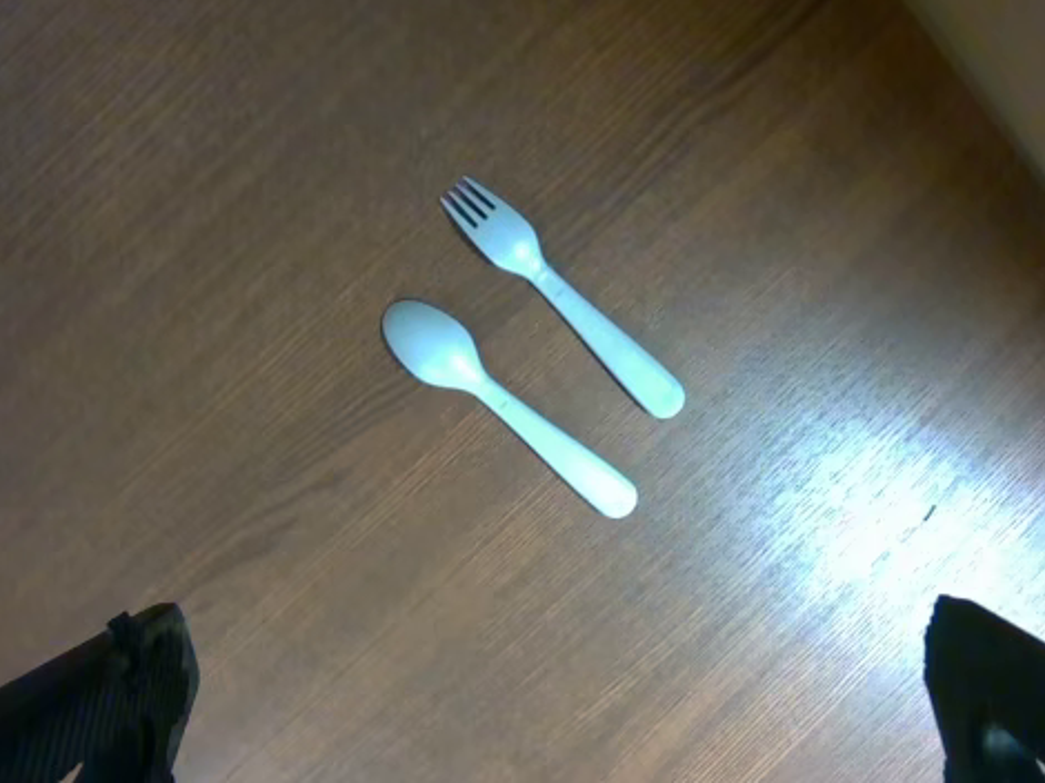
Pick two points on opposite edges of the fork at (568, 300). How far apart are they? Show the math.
Real span ≈ 16.0 cm
Opposite edges: (455, 187), (678, 411)
Apparent span = √((678 - 455)² + (411 - 187)²) = 316 px
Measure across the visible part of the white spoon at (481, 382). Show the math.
Real span ≈ 16.0 cm
Opposite edges: (386, 311), (637, 499)
Apparent span = √((637 - 386)² + (499 - 311)²) = 314 px
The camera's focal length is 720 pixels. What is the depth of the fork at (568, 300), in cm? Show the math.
Distance = focal length · real span / apparent span = 720 · 16.0 / 316 = 36.5 cm
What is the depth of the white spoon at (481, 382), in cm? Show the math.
Distance = focal length · real span / apparent span = 720 · 16.0 / 314 = 36.7 cm
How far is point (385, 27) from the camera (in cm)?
34.4
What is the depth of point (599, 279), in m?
0.368
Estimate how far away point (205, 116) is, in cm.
33.9
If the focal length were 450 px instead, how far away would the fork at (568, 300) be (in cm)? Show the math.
Distance = focal length · real span / apparent span = 450 · 16.0 / 316 = 22.8 cm
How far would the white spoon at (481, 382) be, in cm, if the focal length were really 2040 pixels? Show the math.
Distance = focal length · real span / apparent span = 2040 · 16.0 / 314 = 103.9 cm
